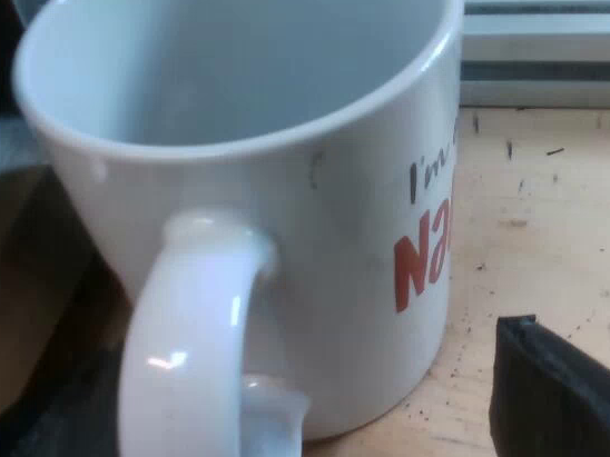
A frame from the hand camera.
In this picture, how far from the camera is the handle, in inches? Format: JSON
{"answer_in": 3.6}
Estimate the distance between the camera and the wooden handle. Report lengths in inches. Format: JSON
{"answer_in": null}
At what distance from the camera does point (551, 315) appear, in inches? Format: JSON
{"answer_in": 7.1}
